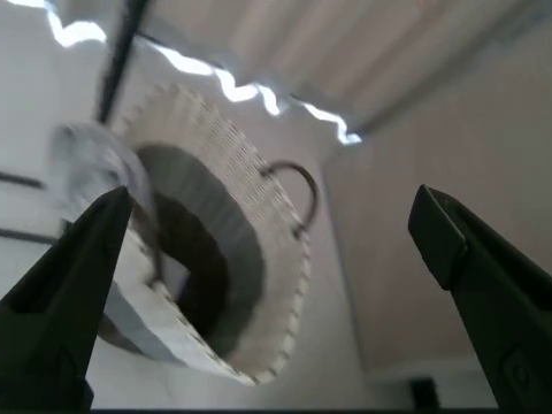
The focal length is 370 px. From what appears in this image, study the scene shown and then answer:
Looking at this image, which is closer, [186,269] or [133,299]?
[133,299]

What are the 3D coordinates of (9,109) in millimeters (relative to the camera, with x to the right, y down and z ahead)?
(-713, -261, 930)

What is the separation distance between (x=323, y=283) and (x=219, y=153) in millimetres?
673

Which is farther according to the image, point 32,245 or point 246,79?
point 246,79

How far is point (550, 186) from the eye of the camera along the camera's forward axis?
927mm

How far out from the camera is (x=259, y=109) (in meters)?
1.494

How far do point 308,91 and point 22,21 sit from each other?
102.8 cm

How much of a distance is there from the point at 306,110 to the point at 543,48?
0.839 meters

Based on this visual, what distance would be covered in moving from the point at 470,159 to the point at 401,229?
11.00 inches

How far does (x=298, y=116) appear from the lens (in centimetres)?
161.1

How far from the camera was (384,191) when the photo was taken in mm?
1286

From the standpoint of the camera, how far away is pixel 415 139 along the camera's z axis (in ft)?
4.093

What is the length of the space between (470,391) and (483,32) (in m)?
1.139

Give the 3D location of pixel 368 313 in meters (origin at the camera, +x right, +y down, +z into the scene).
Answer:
(0.292, 0.339, 1.214)

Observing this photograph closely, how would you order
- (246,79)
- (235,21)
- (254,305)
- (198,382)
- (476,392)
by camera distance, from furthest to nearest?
1. (246,79)
2. (235,21)
3. (476,392)
4. (198,382)
5. (254,305)

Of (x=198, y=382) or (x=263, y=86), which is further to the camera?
(x=263, y=86)

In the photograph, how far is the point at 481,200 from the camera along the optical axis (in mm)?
1040

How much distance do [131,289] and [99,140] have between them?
24.3cm

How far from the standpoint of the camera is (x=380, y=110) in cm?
163.8

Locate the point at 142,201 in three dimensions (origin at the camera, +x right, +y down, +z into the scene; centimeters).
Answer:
(-18.5, -0.7, 49.9)

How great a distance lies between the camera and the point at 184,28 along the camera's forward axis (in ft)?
4.068

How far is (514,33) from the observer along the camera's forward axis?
1.152m

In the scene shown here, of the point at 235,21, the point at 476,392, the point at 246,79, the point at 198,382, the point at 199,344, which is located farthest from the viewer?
the point at 246,79
